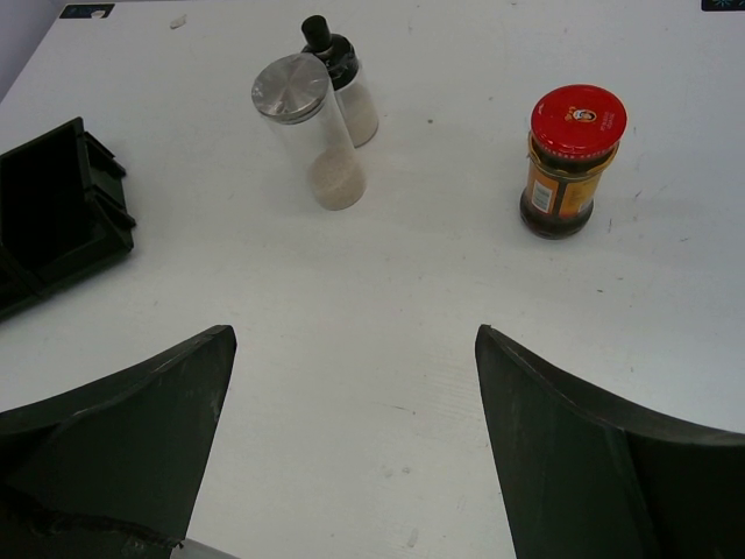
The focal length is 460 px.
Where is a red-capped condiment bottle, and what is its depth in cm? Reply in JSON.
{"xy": [577, 122], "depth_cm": 33.0}
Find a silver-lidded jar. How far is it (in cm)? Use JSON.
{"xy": [293, 98], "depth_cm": 37.6}
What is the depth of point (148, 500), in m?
0.095
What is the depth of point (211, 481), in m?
0.422
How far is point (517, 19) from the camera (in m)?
0.563
